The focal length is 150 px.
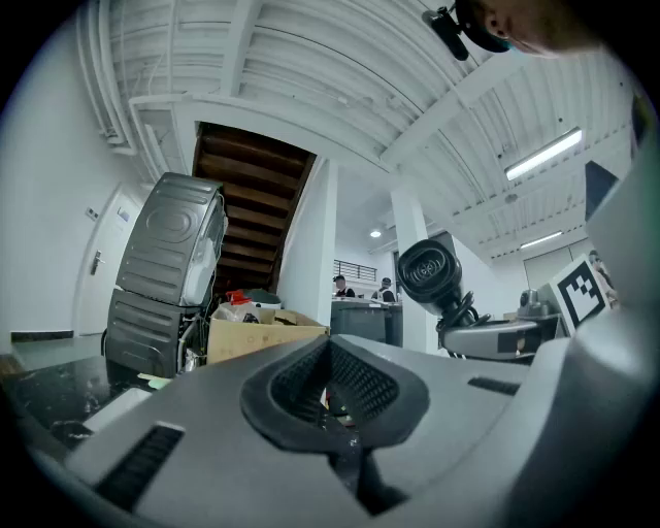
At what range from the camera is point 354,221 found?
19.548ft

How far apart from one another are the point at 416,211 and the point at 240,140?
1902 millimetres

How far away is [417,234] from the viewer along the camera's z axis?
1321 millimetres

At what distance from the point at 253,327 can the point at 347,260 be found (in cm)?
686.5

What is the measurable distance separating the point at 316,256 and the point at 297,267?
0.462 m

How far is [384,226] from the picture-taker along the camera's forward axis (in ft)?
20.019

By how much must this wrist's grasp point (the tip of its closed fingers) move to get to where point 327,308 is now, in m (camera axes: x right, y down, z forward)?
(-0.010, 0.254, 0.866)

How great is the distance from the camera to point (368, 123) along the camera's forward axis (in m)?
1.165

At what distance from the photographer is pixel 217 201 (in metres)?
0.890

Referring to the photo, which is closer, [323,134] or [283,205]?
[323,134]

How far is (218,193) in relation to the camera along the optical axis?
875mm

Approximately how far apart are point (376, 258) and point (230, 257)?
7168 millimetres

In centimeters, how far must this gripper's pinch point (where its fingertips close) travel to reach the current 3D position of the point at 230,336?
62.2

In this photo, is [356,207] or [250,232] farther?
[356,207]

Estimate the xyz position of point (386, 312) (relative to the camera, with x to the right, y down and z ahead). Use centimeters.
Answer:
(64.6, 57.5, 161.3)

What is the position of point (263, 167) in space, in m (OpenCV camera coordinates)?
(-0.697, -1.019, 1.476)

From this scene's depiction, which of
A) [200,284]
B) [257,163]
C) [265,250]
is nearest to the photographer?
[200,284]

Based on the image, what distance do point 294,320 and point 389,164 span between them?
1732 mm

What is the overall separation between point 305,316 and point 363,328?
492 millimetres

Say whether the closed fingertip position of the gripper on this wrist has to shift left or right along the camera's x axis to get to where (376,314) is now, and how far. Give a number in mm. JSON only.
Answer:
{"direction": "right", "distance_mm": 420}

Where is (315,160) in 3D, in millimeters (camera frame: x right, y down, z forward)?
(-133, -1067, 1476)

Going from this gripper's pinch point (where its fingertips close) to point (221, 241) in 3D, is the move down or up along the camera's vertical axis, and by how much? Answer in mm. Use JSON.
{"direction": "up", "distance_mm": 219}

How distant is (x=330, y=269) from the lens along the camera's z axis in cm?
106.0

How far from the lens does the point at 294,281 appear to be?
155.8 cm

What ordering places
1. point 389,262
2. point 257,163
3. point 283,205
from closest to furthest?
point 257,163, point 283,205, point 389,262

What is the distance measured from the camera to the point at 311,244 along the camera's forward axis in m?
1.281
